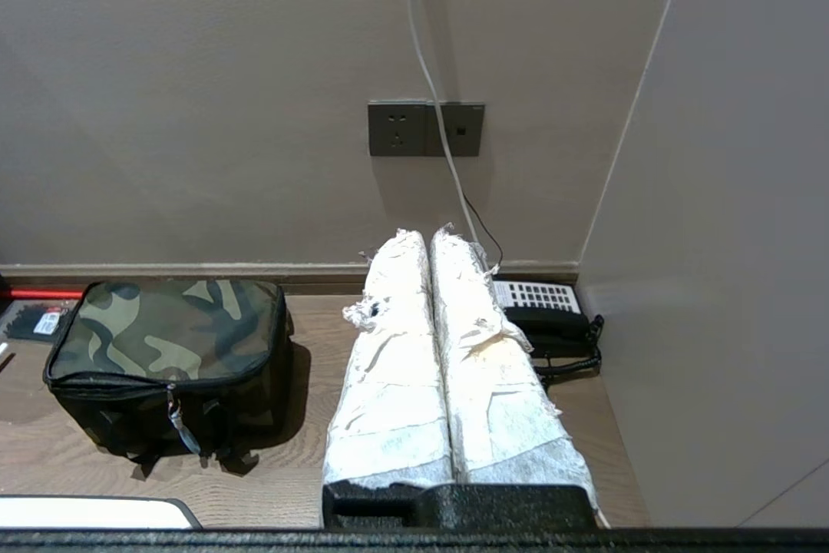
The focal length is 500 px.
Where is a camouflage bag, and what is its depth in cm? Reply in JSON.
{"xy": [168, 329], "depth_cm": 73.2}
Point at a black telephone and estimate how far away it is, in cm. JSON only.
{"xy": [543, 311], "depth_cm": 88.9}
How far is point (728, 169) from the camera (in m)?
0.53
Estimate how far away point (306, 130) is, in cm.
77.0
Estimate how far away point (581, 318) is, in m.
0.89
